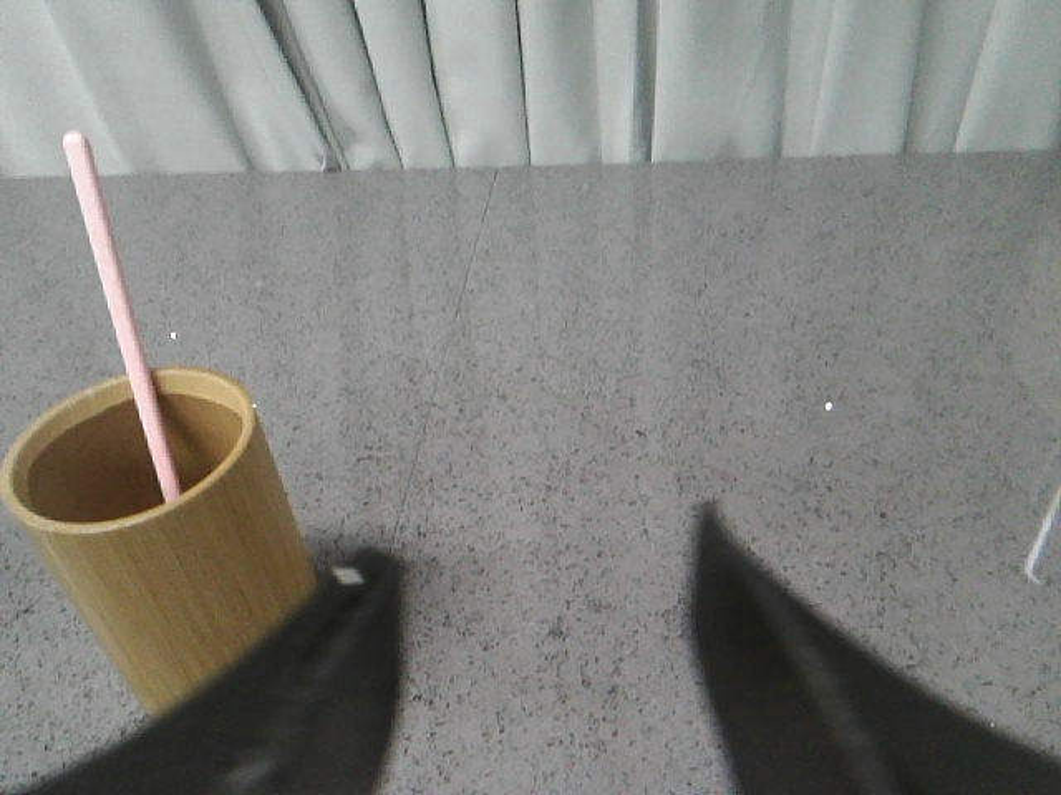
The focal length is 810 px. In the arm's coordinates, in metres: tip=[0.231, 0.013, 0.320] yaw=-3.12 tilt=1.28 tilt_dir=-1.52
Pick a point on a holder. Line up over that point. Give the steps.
Holder: at (151, 555)
Going straight down, the gripper lands: below the picture
Gap right in the picture ≈ -0.131 m
Gap up in the picture ≈ 0.099 m
Picture right, in the arm's axes = (cos(yaw), sin(yaw)) = (cos(-3.12), sin(-3.12)) = (-1.000, -0.022)
Picture up, in the arm's axes = (-sin(yaw), cos(yaw)) = (0.022, -1.000)
Move = gap right * picture right + gap up * picture up = -0.131 * (-1.000, -0.022) + 0.099 * (0.022, -1.000) = (0.133, -0.096) m
Goal = tip + move = (0.231, 0.013) + (0.133, -0.096) = (0.364, -0.083) m
Distance to move = sqrt(0.133^2 + (-0.096)^2) = 0.164 m
Already lined up (within 0.02 m)? 0.164 >= 0.02, so no
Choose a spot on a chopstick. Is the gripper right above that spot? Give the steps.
Chopstick: at (121, 317)
Going straight down, the gripper lands: below the picture
Gap right in the picture ≈ -0.153 m
Gap up in the picture ≈ 0.174 m
Picture right, in the arm's axes = (cos(yaw), sin(yaw)) = (cos(-3.12), sin(-3.12)) = (-1.000, -0.022)
Picture up, in the arm's axes = (-sin(yaw), cos(yaw)) = (0.022, -1.000)
Move = gap right * picture right + gap up * picture up = -0.153 * (-1.000, -0.022) + 0.174 * (0.022, -1.000) = (0.157, -0.171) m
Goal = tip + move = (0.231, 0.013) + (0.157, -0.171) = (0.388, -0.158) m
Distance to move = sqrt(0.157^2 + (-0.171)^2) = 0.232 m
Lined up (within 0.02 m)? 0.232 >= 0.02, so no
